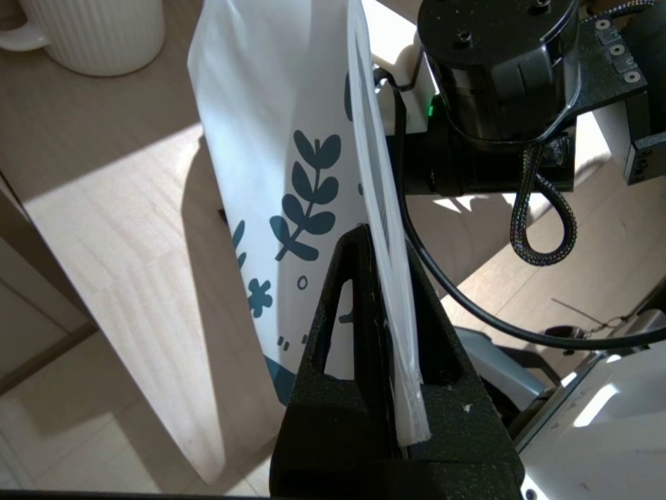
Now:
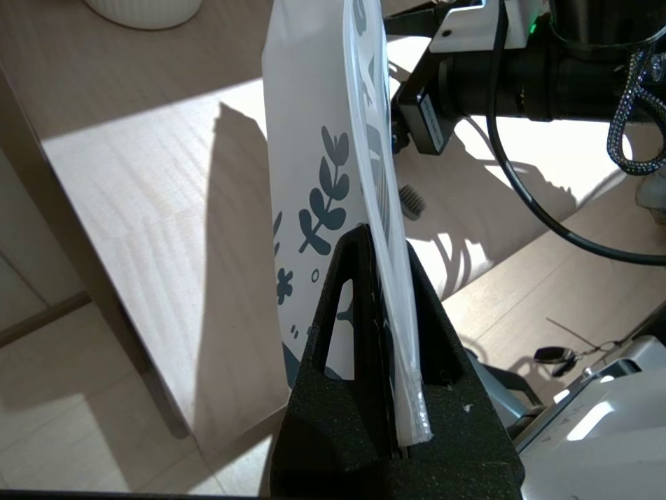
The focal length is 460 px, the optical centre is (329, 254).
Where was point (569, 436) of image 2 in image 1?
[575, 422]
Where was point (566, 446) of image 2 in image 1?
[573, 433]
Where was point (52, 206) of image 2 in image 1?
[43, 260]
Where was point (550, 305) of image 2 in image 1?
[564, 276]
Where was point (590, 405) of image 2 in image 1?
[597, 388]
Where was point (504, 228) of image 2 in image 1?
[486, 229]
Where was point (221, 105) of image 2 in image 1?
[194, 142]
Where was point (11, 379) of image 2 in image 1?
[42, 405]
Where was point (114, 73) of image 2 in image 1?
[86, 125]
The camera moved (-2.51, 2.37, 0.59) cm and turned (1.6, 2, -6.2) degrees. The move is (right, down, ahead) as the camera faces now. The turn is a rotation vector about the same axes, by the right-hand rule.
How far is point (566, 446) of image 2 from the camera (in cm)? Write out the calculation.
Match in image 1: (573, 433)
Lens distortion: small
Corrected for the turn = (573, 433) rotated by (-1.6, -2, 6.2) degrees = (534, 469)
Shift in x = 534 - 566 = -32 px
Pixels from centre = 534 - 329 = 205 px
Depth = (focal length * move right - pixels from centre * move ahead) / shift = (460 * (-2.51) - 205 * 0.59) / (-32) = (-1154.6 - 120.95) / (-32) = -1275.55 / (-32) = 39.9 cm
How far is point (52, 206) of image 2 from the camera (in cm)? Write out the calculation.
Match in image 1: (43, 260)
Lens distortion: small
Corrected for the turn = (43, 260) rotated by (-1.6, -2, 6.2) degrees = (21, 241)
Shift in y = 241 - 206 = 35 px
Pixels from centre = 241 - 254 = -13 px
Depth = (focal length * move down - pixels from centre * move ahead) / shift = (460 * 2.37 - (-13) * 0.59) / 35 = (1090.2 - (-7.67)) / 35 = 1097.87 / 35 = 31.4 cm
